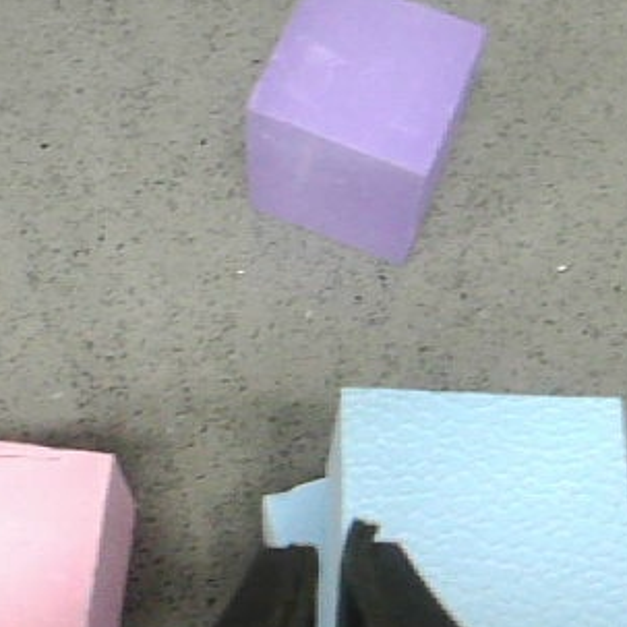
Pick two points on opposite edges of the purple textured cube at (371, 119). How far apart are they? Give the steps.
Actual span ≈ 6.1 cm
Opposite edges: (261, 79), (448, 148)
Span in pixels = √((448 − 261)² + (148 − 79)²) = 199 px
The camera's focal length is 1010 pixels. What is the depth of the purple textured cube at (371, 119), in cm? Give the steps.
Distance from the camera = focal length × actual span / span in pixels = 1010 × 6.1 / 199 = 31.0 cm
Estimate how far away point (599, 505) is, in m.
0.208
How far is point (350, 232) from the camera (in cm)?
35.1
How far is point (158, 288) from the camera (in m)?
0.351
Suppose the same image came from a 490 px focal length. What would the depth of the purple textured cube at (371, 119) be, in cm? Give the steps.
Distance from the camera = focal length × actual span / span in pixels = 490 × 6.1 / 199 = 15.0 cm
